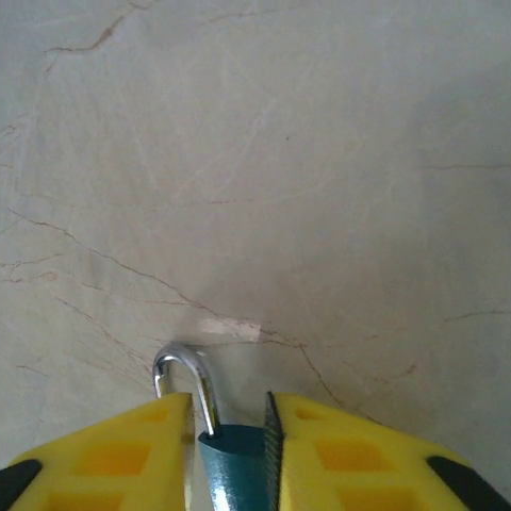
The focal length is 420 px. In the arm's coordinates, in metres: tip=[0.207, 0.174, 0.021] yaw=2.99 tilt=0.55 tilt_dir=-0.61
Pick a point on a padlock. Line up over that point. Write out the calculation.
Padlock: at (232, 447)
Spot straight below the gripper: (257, 385)
Offset right in the picture ≈ -0.004 m
Offset up in the picture ≈ -0.015 m
Picture right, in the arm's axes = (cos(yaw), sin(yaw)) = (cos(2.99), sin(2.99)) = (-0.989, 0.151)
Picture up, in the arm's axes = (-sin(yaw), cos(yaw)) = (-0.151, -0.989)
Move = offset right * picture right + offset up * picture up = -0.004 * (-0.989, 0.151) + (-0.015) * (-0.151, -0.989) = (0.006, 0.014) m
Target = tip + move = (0.207, 0.174) + (0.006, 0.014) = (0.213, 0.188) m
Distance to move = sqrt(0.006^2 + 0.014^2) = 0.015 m
Lined up to begin with (within 0.02 m)? 0.015 < 0.02, so yes
